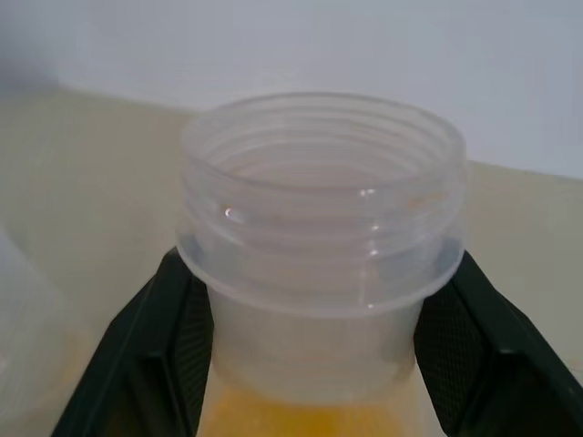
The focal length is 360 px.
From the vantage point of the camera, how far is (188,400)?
64mm

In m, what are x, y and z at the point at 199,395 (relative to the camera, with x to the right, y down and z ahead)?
(-0.017, 0.035, 0.070)

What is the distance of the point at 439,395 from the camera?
69 millimetres

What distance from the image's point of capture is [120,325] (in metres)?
0.061

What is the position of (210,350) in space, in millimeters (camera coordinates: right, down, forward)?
(-16, 28, 76)

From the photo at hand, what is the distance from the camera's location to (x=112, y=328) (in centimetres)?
6.1

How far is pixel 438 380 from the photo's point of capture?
0.228ft

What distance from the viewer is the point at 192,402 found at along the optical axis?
6.6 centimetres

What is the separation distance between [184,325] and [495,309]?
0.054 meters

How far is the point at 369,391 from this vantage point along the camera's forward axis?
7.7cm

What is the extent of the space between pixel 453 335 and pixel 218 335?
46 millimetres

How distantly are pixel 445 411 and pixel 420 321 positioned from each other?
1.7cm

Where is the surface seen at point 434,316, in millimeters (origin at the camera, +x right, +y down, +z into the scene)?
(29, 19, 70)

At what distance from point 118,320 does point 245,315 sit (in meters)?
0.022

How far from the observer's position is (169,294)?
0.209 feet

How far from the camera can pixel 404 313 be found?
0.222ft

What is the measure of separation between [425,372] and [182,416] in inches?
1.90
